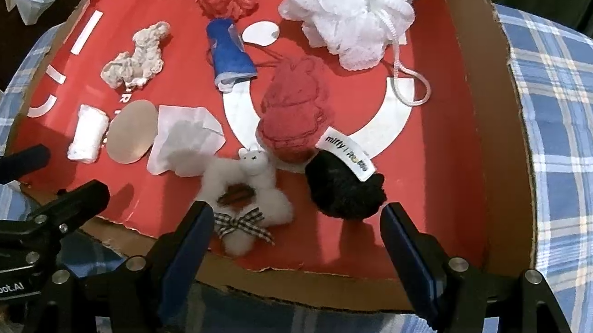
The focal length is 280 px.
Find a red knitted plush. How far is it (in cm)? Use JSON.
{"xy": [295, 111], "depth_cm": 15.3}
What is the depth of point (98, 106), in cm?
22.7
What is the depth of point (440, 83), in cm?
17.2
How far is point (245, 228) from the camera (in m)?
0.144
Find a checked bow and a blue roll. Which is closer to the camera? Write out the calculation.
Checked bow: at (250, 225), depth: about 14.4 cm
Blue roll: at (229, 54), depth: about 19.8 cm
Compare the depths: 14.4 < 19.8
Closer: checked bow
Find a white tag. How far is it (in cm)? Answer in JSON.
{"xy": [345, 153], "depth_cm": 13.9}
